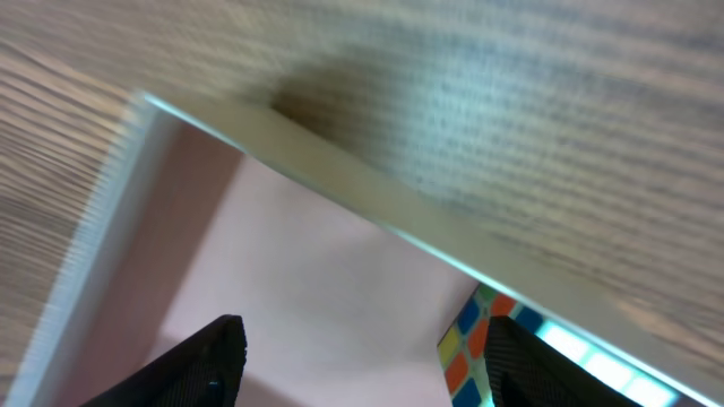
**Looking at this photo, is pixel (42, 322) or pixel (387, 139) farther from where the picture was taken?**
pixel (42, 322)

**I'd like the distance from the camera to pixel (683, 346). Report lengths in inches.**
7.3

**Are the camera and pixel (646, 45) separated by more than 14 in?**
no

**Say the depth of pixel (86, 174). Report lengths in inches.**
7.0

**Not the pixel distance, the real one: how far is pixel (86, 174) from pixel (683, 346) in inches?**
12.3

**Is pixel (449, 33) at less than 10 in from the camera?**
yes

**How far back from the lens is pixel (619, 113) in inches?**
6.5

